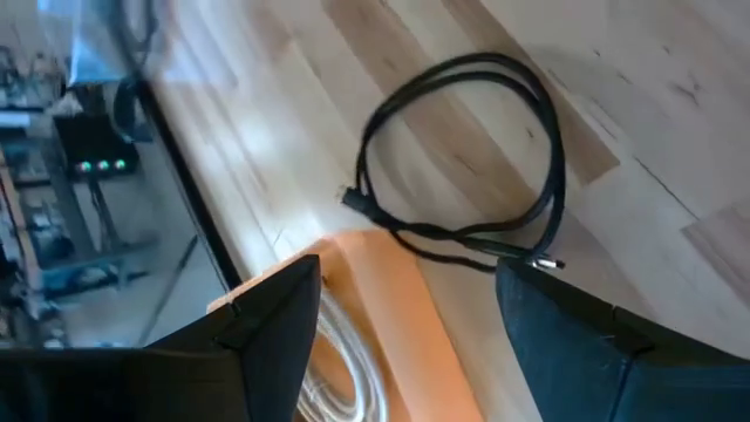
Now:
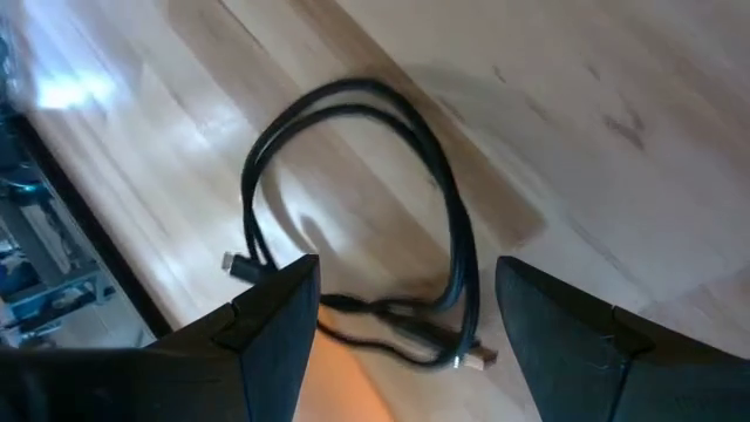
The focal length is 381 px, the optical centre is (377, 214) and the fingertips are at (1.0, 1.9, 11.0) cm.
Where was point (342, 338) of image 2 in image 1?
[430, 255]
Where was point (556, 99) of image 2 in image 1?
[637, 70]
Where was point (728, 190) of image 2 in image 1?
out of view
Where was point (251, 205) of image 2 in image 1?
[366, 153]
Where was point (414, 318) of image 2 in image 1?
[492, 240]
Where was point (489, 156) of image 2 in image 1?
[580, 113]
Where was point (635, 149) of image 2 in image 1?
[694, 108]
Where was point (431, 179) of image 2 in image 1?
[535, 132]
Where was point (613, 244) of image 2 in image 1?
[671, 179]
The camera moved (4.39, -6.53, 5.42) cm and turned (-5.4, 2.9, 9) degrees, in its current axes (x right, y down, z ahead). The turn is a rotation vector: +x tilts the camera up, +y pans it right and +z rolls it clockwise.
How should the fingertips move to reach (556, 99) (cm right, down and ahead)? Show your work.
Match in image 1: (637, 70)
Lens distortion: small
With the camera's turn undone = (637, 70) rotated by (5.4, -2.9, -9) degrees = (592, -6)
Disparity in y = -6 - 99 = -105 px
Pixels from centre = -6 - 214 = -220 px
Depth = (focal length * move down - pixels from centre * move ahead) / disparity = (381 * (-6.53) - (-220) * 5.42) / (-105) = (-2487.93 - (-1192.4)) / (-105) = -1295.53 / (-105) = 12.3 cm
Right of the camera = (x - centre x) * depth / focal length = (556 - 377) * 12.3 / 381 = 5.8 cm
Down from the camera = (y - centre y) * depth / focal length = (99 - 214) * 12.3 / 381 = -3.7 cm
From the fingertips = (right, down, depth) - fingertips = (5.8, -3.7, 12.3) - (1.0, 1.9, 11.0) = (4.8, -5.6, 1.3) cm
Between the fingers? no
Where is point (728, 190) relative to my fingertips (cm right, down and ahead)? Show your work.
Match in image 1: out of view, so can't triangulate
Depth ~ 10.4 cm
Right of the camera = (x - centre x) * depth / focal length = (728 - 377) * 10.4 / 381 = 9.6 cm
Down from the camera = (y - centre y) * depth / focal length = (190 - 214) * 10.4 / 381 = -0.7 cm
From the fingertips = (right, down, depth) - fingertips = (9.6, -0.7, 10.4) - (1.0, 1.9, 11.0) = (8.6, -2.6, -0.6) cm
Between the fingers? no
